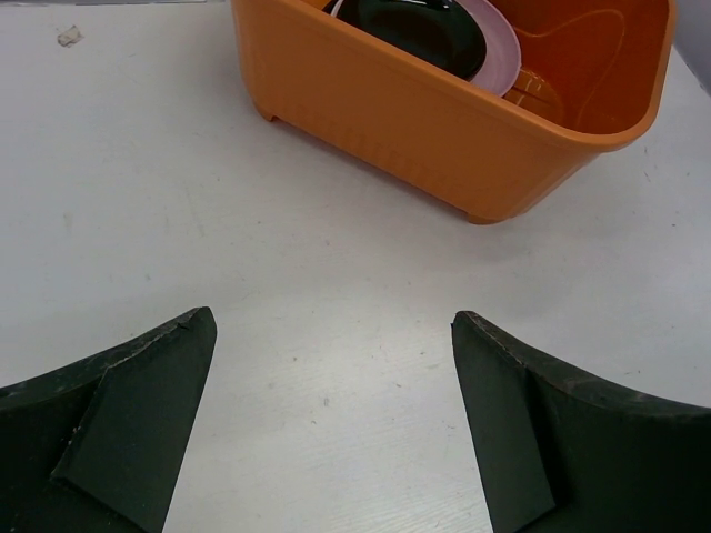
Q1. does pixel (x=172, y=219) sit closer to the lens than pixel (x=98, y=429) does
True or false?
A1. false

Q2. From where this photo was taken, how far away is pixel (x=68, y=249) in m? Number only.
A2. 0.381

Q3. What's the range from the camera to pixel (x=69, y=43) in m? Number only.
A3. 0.471

